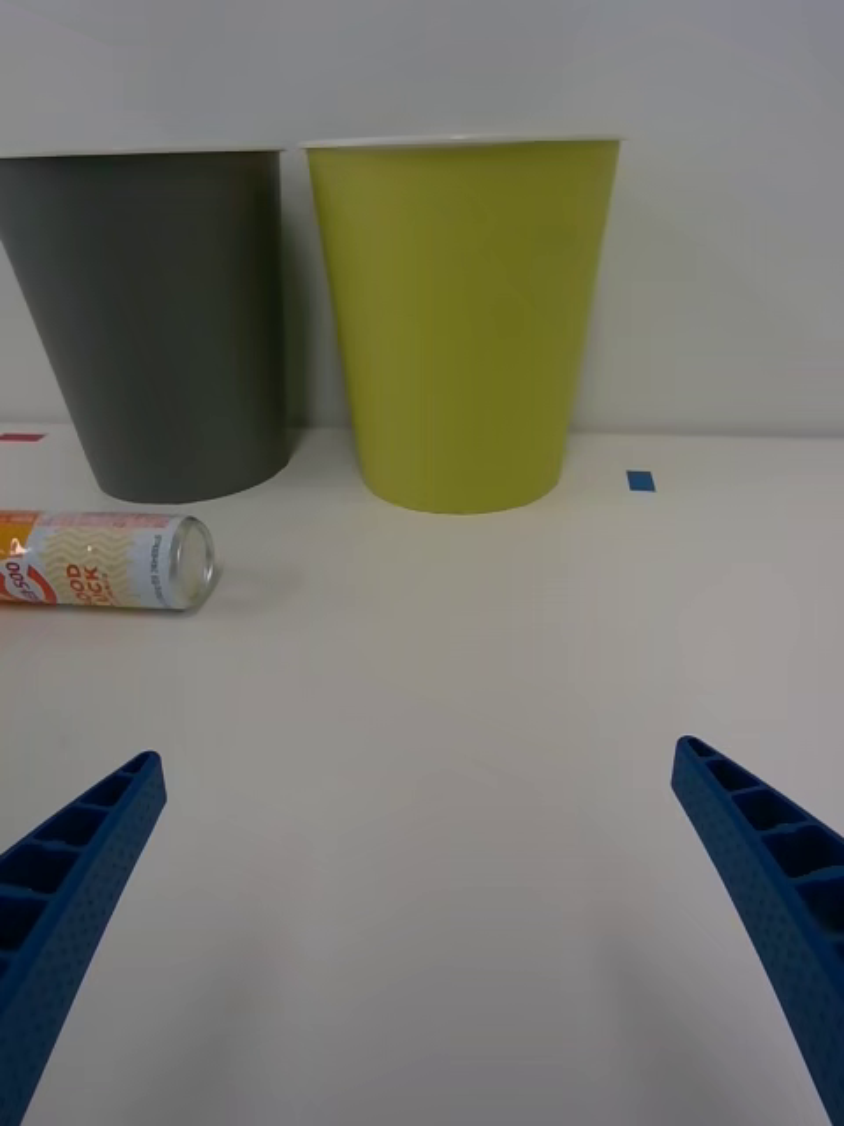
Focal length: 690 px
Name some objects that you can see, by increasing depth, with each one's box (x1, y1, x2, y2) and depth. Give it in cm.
- orange white can: [0, 510, 216, 611], 36.3 cm
- yellow-green bin: [304, 139, 619, 514], 39.6 cm
- dark gray bin: [0, 151, 287, 503], 42.3 cm

